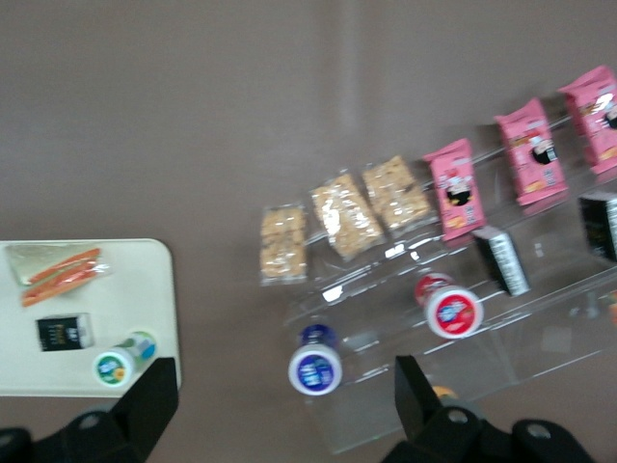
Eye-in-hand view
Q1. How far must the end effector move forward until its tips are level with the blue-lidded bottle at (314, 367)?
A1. That'd be 239 mm.

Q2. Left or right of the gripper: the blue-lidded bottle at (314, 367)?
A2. Right, judging by the image.

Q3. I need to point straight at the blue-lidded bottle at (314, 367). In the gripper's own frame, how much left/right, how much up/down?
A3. You'd move 11 mm to the right and 128 mm down.

